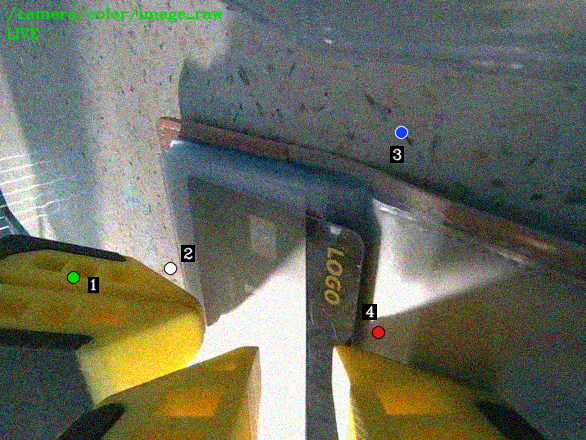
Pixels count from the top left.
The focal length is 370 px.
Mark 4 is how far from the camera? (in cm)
8.8 cm

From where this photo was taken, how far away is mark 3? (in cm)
7.3 cm

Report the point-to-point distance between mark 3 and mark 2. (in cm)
14.1 cm

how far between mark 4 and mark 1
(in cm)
9.3 cm

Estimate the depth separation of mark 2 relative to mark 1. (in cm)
6.6 cm

